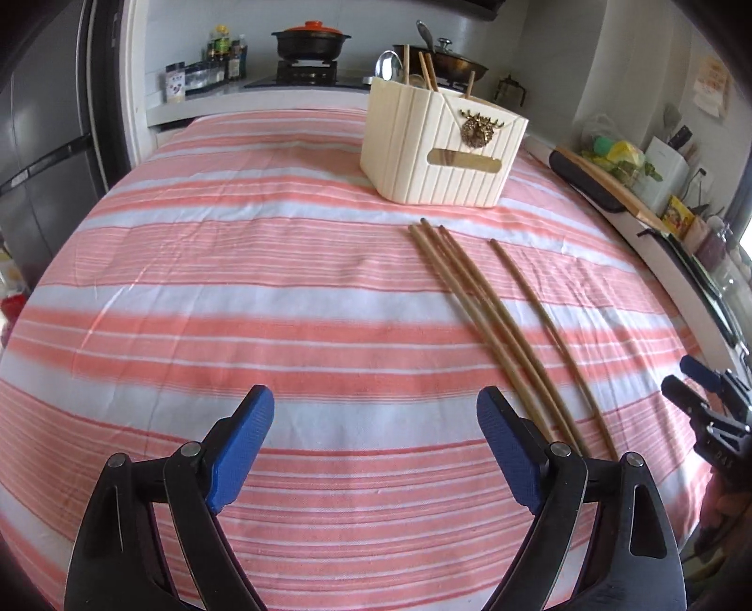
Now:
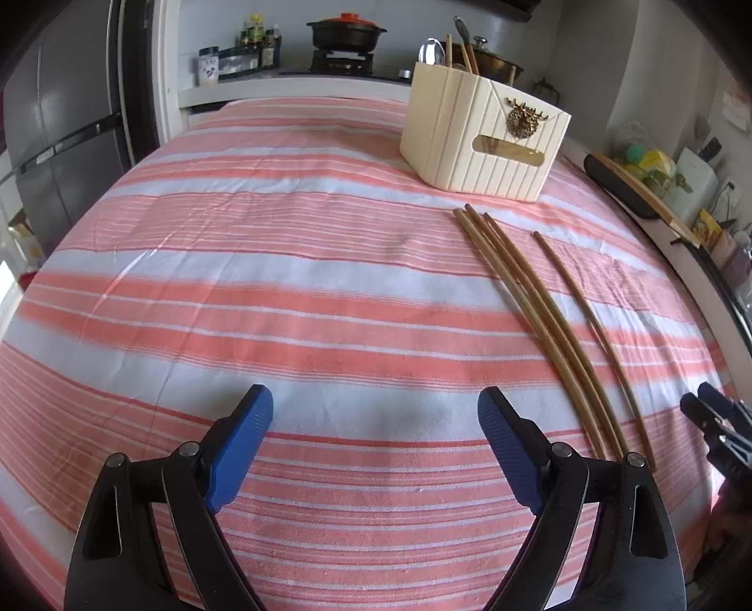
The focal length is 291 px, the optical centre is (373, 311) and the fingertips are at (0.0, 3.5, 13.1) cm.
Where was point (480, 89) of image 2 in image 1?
[432, 104]
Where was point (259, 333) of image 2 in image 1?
[231, 361]
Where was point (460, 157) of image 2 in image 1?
[415, 171]
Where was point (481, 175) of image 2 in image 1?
[438, 186]
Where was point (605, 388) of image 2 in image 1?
[559, 390]
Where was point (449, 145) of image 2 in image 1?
[404, 160]
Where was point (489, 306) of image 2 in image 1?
[440, 320]
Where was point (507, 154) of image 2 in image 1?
[464, 164]
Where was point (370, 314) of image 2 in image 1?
[327, 337]
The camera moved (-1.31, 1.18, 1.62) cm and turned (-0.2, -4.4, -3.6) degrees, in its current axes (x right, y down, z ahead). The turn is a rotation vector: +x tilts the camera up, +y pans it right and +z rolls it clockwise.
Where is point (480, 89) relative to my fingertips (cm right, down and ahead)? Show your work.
Match in image 1: (432, 104)
Lens distortion: too large to triangulate
Estimated depth ≈ 18.6 cm
Right of the camera ≈ 9.3 cm
Down from the camera ≈ -19.3 cm
Offset = (right, down, depth) - fingertips = (9.3, -19.3, 18.6) - (0.0, 3.5, 13.1) = (9.3, -22.8, 5.5) cm
Is that point where the fingertips would close? no
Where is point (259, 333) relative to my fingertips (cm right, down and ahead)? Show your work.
Match in image 1: (231, 361)
Lens distortion: too large to triangulate
Estimated depth ≈ 13.7 cm
Right of the camera ≈ -5.7 cm
Down from the camera ≈ 1.1 cm
Offset = (right, down, depth) - fingertips = (-5.7, 1.1, 13.7) - (0.0, 3.5, 13.1) = (-5.7, -2.4, 0.6) cm
Is that point where the fingertips would close? no
